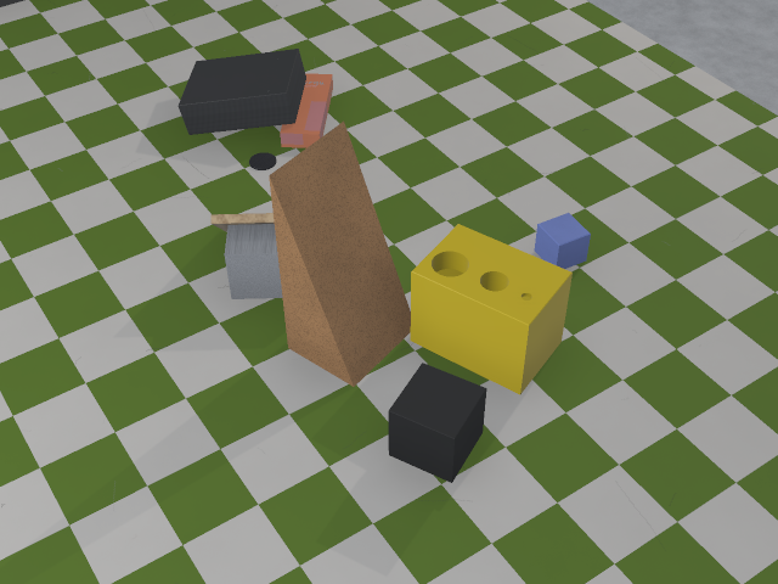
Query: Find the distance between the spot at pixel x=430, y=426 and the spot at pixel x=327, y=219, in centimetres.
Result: 15.4
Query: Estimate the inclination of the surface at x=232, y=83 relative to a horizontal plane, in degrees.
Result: 10
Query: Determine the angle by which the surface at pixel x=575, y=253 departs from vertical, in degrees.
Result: 0
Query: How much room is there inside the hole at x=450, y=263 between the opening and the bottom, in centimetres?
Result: 1.7
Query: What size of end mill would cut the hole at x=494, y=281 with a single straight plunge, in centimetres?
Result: 2.0
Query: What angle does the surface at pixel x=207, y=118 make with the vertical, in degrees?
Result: 0
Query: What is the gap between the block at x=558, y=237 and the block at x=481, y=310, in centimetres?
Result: 6.2
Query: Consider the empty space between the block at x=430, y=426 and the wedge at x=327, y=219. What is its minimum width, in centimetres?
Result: 4.9
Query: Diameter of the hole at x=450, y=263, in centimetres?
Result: 2.6
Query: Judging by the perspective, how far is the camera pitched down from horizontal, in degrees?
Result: 44
